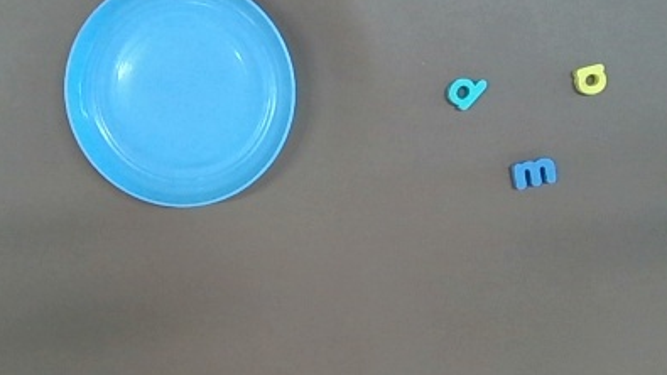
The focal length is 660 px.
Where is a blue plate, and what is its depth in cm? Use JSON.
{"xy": [179, 71], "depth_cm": 57.5}
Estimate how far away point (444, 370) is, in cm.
61.5
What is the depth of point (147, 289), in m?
0.609
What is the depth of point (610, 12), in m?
0.564
